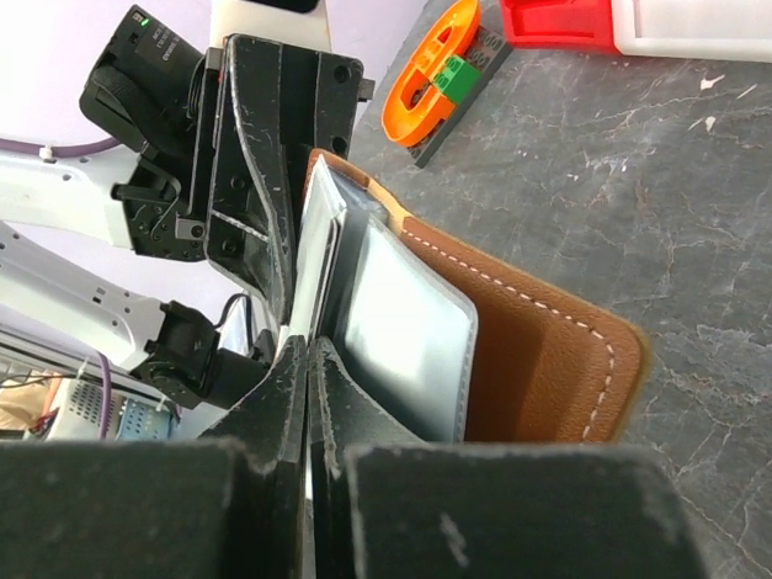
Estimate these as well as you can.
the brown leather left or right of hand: right
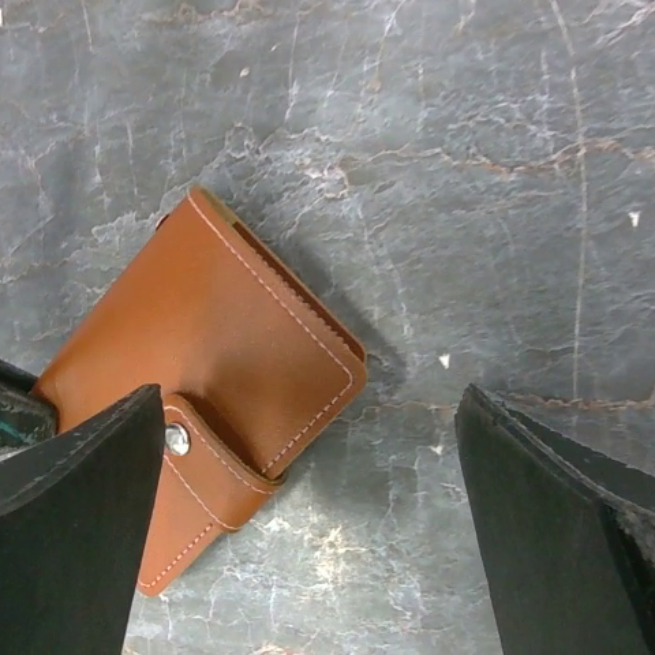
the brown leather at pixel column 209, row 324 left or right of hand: left
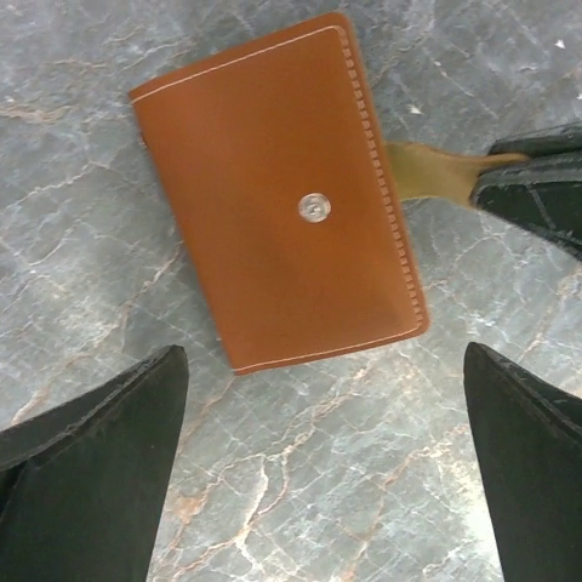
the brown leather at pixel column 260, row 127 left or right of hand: left
